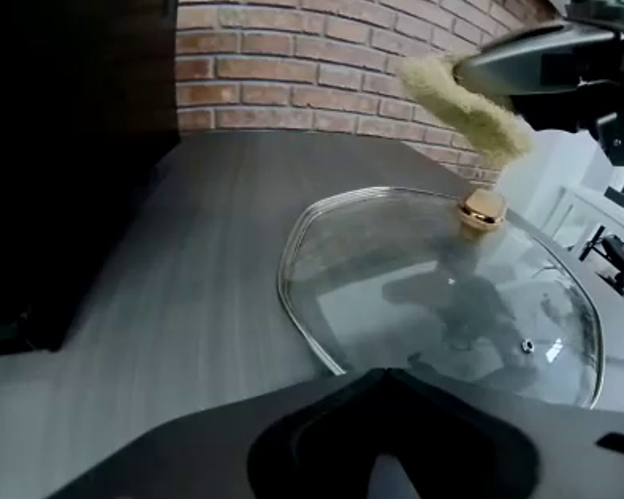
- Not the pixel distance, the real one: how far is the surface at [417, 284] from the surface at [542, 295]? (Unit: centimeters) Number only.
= 13.4
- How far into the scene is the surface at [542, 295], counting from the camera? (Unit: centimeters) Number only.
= 15.5
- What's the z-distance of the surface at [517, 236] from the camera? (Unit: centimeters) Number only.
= 24.2
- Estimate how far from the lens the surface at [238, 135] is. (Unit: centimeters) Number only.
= 53.5
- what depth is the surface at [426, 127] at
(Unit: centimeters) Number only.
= 64.5
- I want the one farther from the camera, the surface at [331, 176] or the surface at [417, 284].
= surface at [331, 176]
